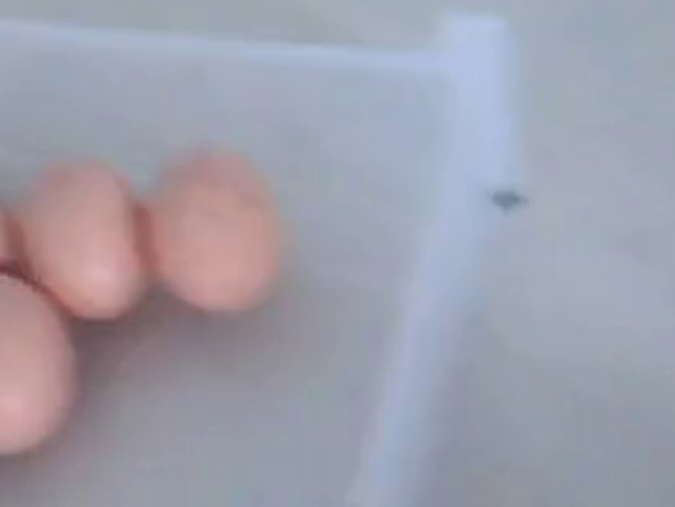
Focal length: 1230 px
For this image, determine the depth of the box @ (214, 455). A rough figure will do. Say it as you would aloud.
=> thirty-eight centimetres
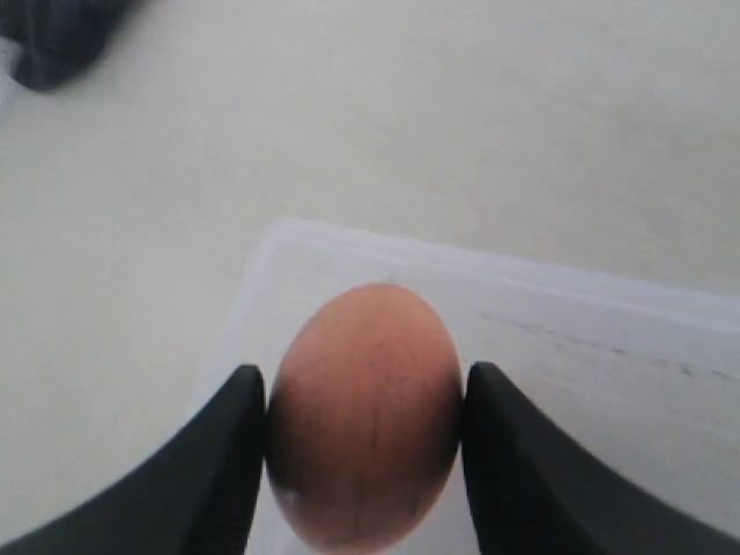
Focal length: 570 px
For this image, determine the depth of point (398, 50). A rough figure will do. Say it as you would aloud.
=> twenty-six centimetres
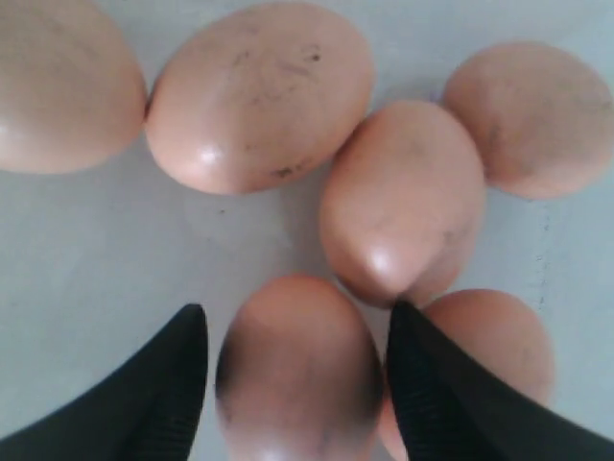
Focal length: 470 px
For this image, determine the depth of the brown egg @ (298, 365). A rough figure will do. Say it as you would aloud.
=> ten centimetres
